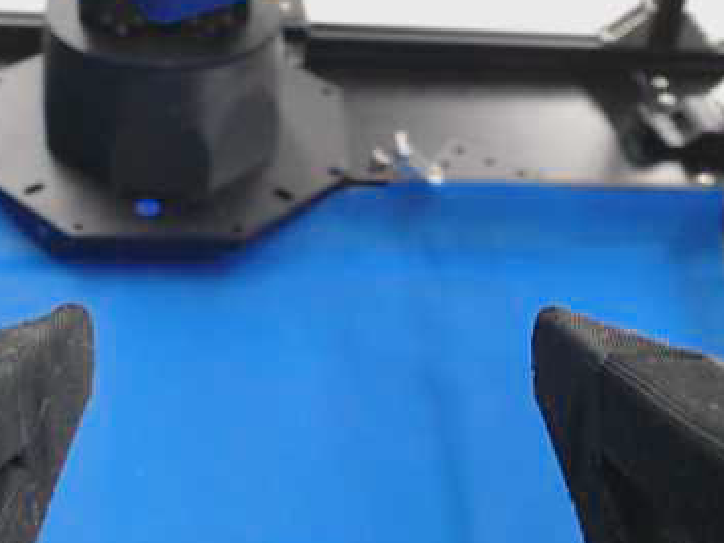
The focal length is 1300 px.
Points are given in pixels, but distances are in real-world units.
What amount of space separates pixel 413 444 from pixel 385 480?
0.087 feet

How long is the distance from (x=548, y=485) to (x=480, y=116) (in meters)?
0.298

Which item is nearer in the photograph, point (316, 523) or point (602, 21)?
point (316, 523)

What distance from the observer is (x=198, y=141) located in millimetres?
652

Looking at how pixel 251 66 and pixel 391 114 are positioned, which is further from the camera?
pixel 391 114

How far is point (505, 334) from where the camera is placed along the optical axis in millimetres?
650

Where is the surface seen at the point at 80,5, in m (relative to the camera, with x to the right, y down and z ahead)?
(-0.141, -0.134, 0.645)

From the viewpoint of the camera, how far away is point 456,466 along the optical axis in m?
0.581

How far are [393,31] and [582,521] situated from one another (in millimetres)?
723

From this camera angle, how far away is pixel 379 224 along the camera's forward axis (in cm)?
69.6

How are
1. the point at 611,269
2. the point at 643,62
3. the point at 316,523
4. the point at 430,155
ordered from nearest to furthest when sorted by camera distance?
1. the point at 316,523
2. the point at 611,269
3. the point at 430,155
4. the point at 643,62

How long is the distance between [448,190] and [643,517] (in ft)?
1.864

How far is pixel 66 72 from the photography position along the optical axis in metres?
0.645

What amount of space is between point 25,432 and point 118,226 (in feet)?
1.691

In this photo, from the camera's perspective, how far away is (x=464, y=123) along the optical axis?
2.629ft

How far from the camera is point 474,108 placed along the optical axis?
815mm

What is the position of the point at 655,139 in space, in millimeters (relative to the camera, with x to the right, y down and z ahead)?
(180, -81, 806)

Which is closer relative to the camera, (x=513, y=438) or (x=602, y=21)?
(x=513, y=438)

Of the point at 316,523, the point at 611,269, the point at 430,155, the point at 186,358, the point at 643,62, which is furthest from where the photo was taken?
the point at 643,62

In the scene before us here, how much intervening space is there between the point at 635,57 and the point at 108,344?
0.429m

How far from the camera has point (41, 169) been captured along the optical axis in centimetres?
67.1

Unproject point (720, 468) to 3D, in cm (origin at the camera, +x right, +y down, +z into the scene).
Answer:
(2.9, 1.6, 10.6)

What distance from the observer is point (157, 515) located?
540 millimetres
